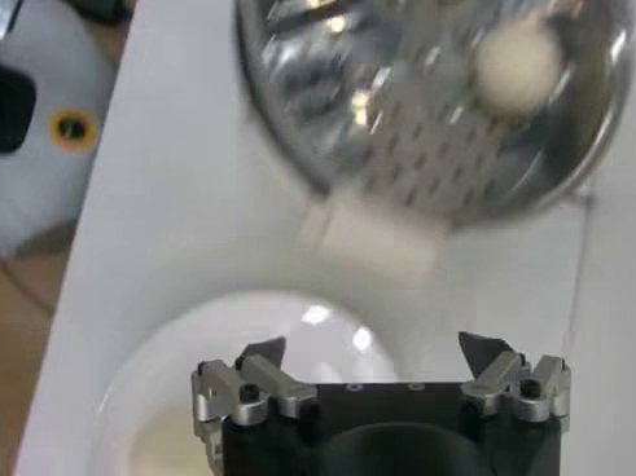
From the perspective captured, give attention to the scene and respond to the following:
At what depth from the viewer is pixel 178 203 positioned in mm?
448

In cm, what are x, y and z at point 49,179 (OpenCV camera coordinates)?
(-53.9, -11.9, 90.9)

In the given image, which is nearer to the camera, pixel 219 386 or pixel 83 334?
pixel 219 386

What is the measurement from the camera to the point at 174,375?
0.428 m

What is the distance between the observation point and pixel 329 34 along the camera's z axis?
33.2 centimetres

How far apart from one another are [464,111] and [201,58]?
0.919ft

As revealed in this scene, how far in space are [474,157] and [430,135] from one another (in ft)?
0.144

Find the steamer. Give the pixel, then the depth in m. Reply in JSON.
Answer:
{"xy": [289, 78], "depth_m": 0.323}

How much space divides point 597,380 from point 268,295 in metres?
0.441

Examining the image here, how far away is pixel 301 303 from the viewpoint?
0.445 metres

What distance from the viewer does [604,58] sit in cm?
32.0

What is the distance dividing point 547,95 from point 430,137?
101 millimetres

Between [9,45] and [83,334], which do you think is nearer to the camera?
[83,334]

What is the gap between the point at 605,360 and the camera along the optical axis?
524 millimetres

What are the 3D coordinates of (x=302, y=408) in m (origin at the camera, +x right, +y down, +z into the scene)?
(-0.005, 0.059, 0.148)

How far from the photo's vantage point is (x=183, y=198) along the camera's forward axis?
17.71 inches

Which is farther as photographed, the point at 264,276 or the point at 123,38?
the point at 123,38

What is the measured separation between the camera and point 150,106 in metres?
0.449
